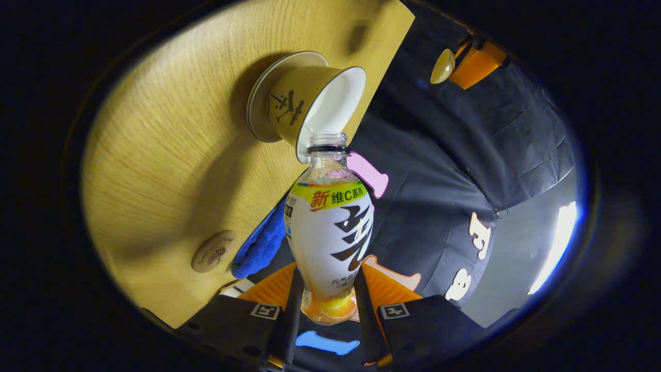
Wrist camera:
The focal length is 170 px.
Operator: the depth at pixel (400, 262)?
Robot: 62.1 cm.
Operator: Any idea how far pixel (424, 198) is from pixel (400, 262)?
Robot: 35.0 cm.
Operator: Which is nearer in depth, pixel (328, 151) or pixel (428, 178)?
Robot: Pixel (328, 151).
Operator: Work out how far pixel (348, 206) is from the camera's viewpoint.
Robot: 8.7 cm.
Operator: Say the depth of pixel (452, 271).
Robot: 61.1 cm.
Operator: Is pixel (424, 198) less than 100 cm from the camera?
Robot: Yes.
